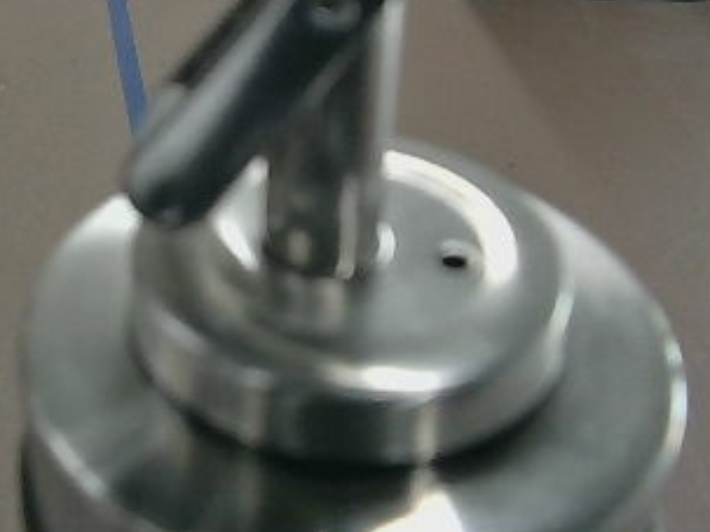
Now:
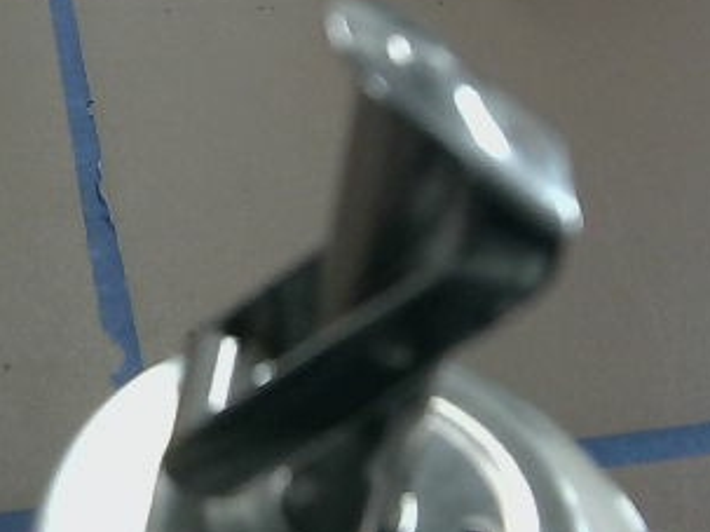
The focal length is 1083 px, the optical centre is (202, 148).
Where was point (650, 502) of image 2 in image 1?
out of view
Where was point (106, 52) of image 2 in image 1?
hidden
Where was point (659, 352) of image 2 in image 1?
out of view
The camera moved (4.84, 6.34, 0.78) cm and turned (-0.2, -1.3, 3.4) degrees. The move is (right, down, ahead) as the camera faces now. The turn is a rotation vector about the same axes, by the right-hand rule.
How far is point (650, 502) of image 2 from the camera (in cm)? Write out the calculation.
Match in image 1: out of view, so can't triangulate
Estimated depth ≈ 29.3 cm
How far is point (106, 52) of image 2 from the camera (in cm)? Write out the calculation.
Match in image 1: hidden, so can't triangulate
Estimated depth ≈ 44.2 cm
